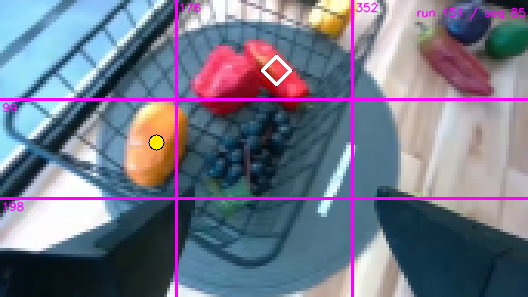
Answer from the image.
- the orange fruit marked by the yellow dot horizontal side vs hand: left
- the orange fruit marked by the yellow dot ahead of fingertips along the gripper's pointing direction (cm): 15.2
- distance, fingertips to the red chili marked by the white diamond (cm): 25.0
